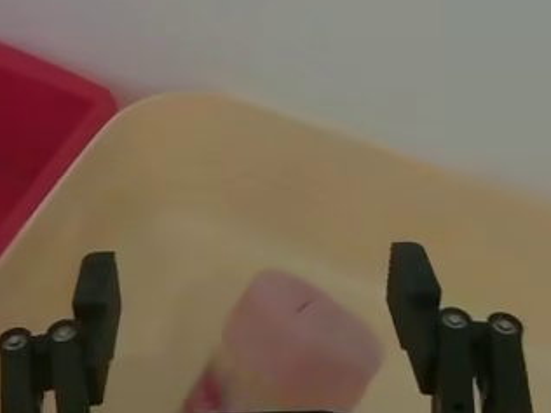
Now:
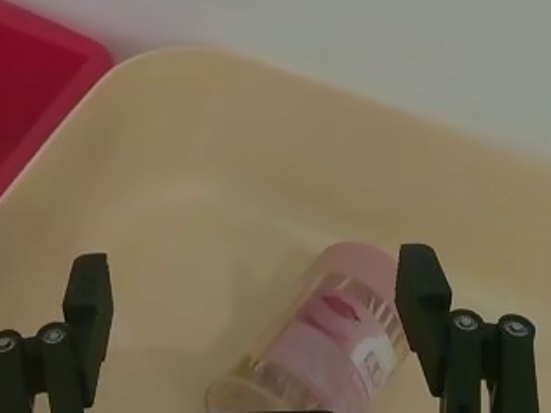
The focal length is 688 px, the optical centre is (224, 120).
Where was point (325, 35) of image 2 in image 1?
[320, 78]
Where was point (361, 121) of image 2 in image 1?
[357, 158]
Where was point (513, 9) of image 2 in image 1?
[497, 52]
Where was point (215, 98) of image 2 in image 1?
[216, 138]
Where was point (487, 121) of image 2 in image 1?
[477, 157]
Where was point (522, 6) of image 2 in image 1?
[505, 49]
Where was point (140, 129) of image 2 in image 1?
[145, 169]
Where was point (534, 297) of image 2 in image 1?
[530, 327]
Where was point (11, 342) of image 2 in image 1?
on the gripper
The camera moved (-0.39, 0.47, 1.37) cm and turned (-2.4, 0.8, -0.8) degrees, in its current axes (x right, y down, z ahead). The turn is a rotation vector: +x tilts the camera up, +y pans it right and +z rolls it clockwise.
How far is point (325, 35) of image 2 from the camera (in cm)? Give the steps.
In image 1: (320, 78)
Lens distortion: small
Corrected for the turn = (320, 78) rotated by (2.4, -0.8, 0.8) degrees = (311, 50)
Disparity in y = 50 - 35 = 15 px
Pixels from centre = 50 - 120 = -70 px
Depth = (focal length * move down - pixels from centre * move ahead) / disparity = (688 * 0.47 - (-70) * 1.37) / 15 = (323.36 - (-95.9)) / 15 = 419.26 / 15 = 28.0 cm
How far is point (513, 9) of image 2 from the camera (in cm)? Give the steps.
In image 1: (497, 52)
Lens distortion: small
Corrected for the turn = (497, 52) rotated by (2.4, -0.8, 0.8) degrees = (488, 27)
Disparity in x = 488 - 513 = -25 px
Pixels from centre = 488 - 224 = 264 px
Depth = (focal length * move right - pixels from centre * move ahead) / disparity = (688 * (-0.39) - 264 * 1.37) / (-25) = (-268.32 - 361.68) / (-25) = -630 / (-25) = 25.2 cm
